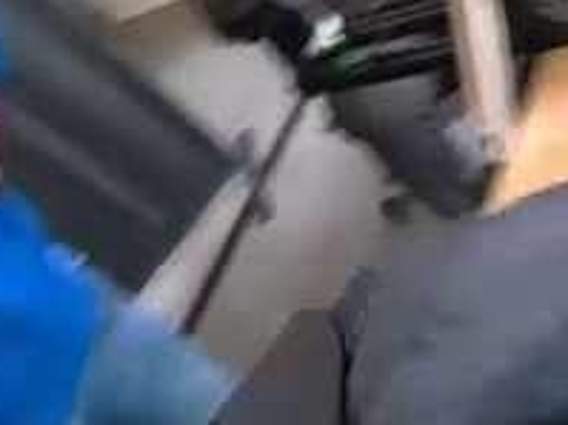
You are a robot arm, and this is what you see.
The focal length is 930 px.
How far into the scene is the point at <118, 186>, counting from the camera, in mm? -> 2570 millimeters
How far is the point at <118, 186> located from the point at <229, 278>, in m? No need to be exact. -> 0.41 meters
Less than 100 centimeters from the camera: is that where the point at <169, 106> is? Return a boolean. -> False
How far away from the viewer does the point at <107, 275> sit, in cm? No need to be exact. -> 262 centimeters
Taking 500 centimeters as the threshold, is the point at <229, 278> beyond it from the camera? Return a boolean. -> False
